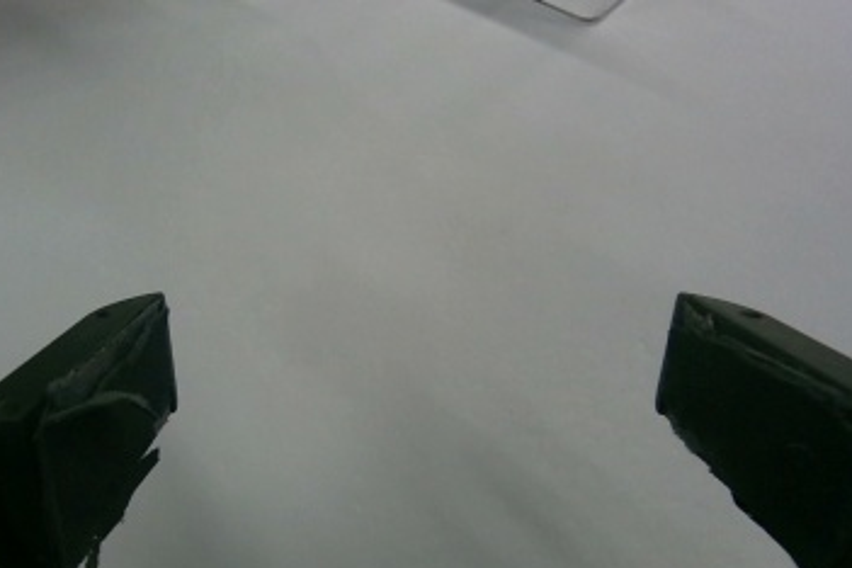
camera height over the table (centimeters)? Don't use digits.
Seventeen centimetres
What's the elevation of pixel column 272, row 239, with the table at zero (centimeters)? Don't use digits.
Zero centimetres
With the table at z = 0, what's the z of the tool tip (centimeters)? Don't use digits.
Seven centimetres
